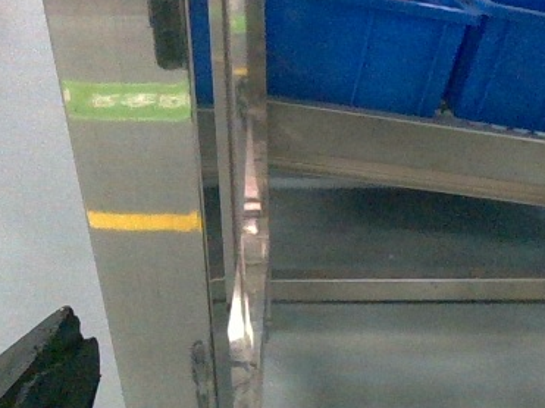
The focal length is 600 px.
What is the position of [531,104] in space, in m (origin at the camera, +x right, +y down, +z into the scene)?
(0.386, -0.149, 0.871)

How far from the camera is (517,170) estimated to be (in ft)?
2.846

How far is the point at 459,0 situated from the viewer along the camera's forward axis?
0.846 metres

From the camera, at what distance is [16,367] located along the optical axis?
0.082 meters

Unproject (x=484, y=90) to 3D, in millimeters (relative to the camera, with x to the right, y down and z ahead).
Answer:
(309, -167, 855)

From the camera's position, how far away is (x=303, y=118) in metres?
0.824

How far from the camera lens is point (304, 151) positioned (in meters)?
0.853

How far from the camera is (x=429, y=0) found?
99.4 cm

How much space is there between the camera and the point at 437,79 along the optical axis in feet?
2.760

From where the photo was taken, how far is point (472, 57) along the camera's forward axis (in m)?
0.833

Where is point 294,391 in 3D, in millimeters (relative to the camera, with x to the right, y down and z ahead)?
(30, 257, 808)

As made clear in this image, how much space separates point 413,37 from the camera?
2.653 feet
